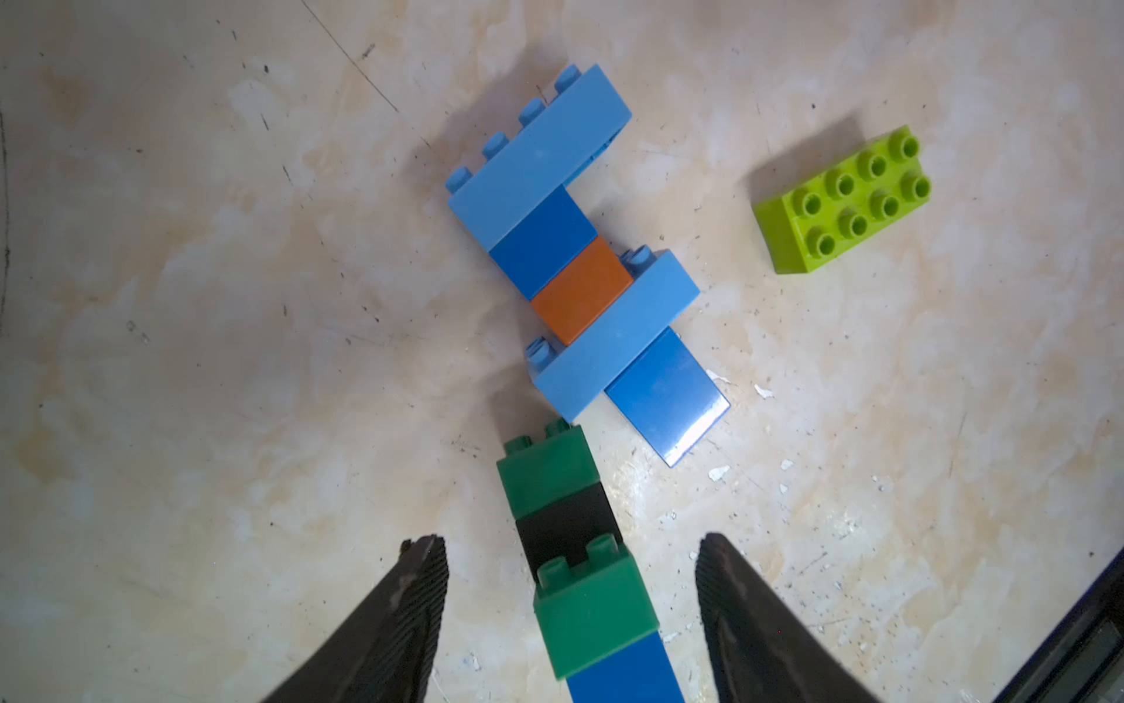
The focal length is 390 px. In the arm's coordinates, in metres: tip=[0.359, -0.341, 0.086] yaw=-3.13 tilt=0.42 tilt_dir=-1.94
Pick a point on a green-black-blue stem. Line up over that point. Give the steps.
Green-black-blue stem: pixel (593, 602)
Where the gripper would land: (549, 491)
Error right in the picture ≈ 0.010 m
Error up in the picture ≈ -0.022 m
Picture right, in the arm's axes = (cos(yaw), sin(yaw)) = (cos(-3.13), sin(-3.13)) = (-1.000, -0.012)
Picture up, in the arm's axes = (-sin(yaw), cos(yaw)) = (0.012, -1.000)
Move = error right × picture right + error up × picture up = 0.010 × (-1.000, -0.012) + (-0.022) × (0.012, -1.000) = (-0.010, 0.022) m
New position = tip + move = (0.359, -0.341) + (-0.010, 0.022) = (0.349, -0.319) m
Length of the move = √((-0.010)² + 0.022²) = 0.024 m
Already lined up (within 0.02 m)? 0.024 ≥ 0.02, so no
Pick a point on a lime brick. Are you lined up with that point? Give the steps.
Lime brick: pixel (846, 196)
Where the gripper would land: (549, 491)
Error right in the picture ≈ 0.120 m
Error up in the picture ≈ 0.097 m
Picture right, in the arm's axes = (cos(yaw), sin(yaw)) = (cos(-3.13), sin(-3.13)) = (-1.000, -0.012)
Picture up, in the arm's axes = (-sin(yaw), cos(yaw)) = (0.012, -1.000)
Move = error right × picture right + error up × picture up = 0.120 × (-1.000, -0.012) + 0.097 × (0.012, -1.000) = (-0.119, -0.098) m
New position = tip + move = (0.359, -0.341) + (-0.119, -0.098) = (0.240, -0.439) m
Length of the move = √((-0.119)² + (-0.098)²) = 0.154 m
Lined up (within 0.02 m)? 0.154 ≥ 0.02, so no
